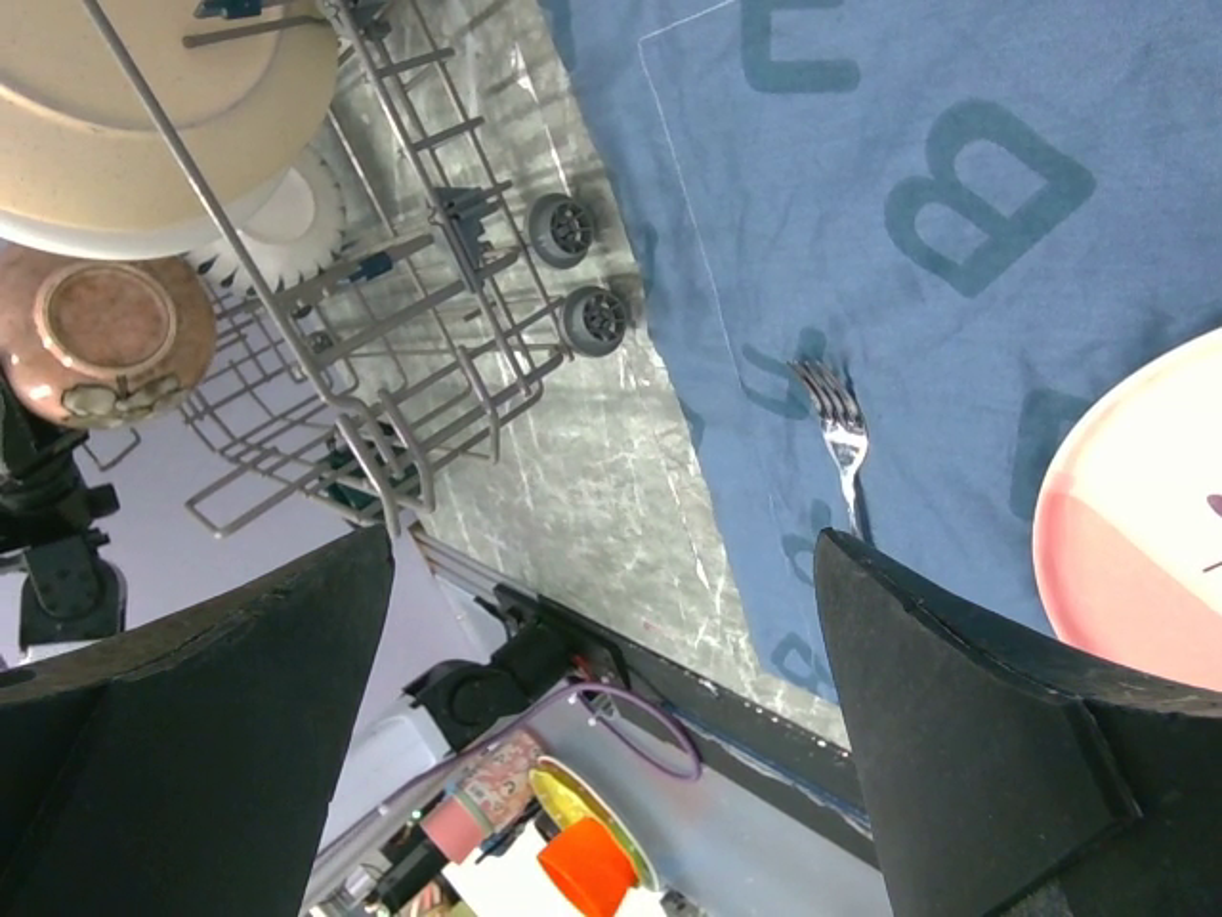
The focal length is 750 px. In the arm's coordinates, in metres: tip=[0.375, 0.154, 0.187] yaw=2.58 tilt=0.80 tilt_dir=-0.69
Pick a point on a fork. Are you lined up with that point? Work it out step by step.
Fork: at (842, 419)
Going straight down, the gripper lands at: (994, 249)
Error right in the image ≈ -0.035 m
Error up in the image ≈ -0.093 m
Image right, in the arm's axes = (cos(yaw), sin(yaw)) = (cos(2.58), sin(2.58)) = (-0.846, 0.533)
Image up, in the arm's axes = (-sin(yaw), cos(yaw)) = (-0.533, -0.846)
Move = error right × image right + error up × image up = -0.035 × (-0.846, 0.533) + (-0.093) × (-0.533, -0.846) = (0.079, 0.060) m
Target = tip + move = (0.375, 0.154) + (0.079, 0.060) = (0.454, 0.214) m
Distance to move = √(0.079² + 0.060²) = 0.099 m
Lined up (within 0.02 m)? 0.099 ≥ 0.02, so no
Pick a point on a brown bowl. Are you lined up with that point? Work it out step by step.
Brown bowl: at (107, 342)
Going straight down, the gripper lands at: (994, 249)
Error right in the image ≈ -0.390 m
Error up in the image ≈ -0.135 m
Image right, in the arm's axes = (cos(yaw), sin(yaw)) = (cos(2.58), sin(2.58)) = (-0.846, 0.533)
Image up, in the arm's axes = (-sin(yaw), cos(yaw)) = (-0.533, -0.846)
Move = error right × image right + error up × image up = -0.390 × (-0.846, 0.533) + (-0.135) × (-0.533, -0.846) = (0.402, -0.094) m
Target = tip + move = (0.375, 0.154) + (0.402, -0.094) = (0.777, 0.060) m
Distance to move = √(0.402² + (-0.094)²) = 0.413 m
Lined up (within 0.02 m)? 0.413 ≥ 0.02, so no
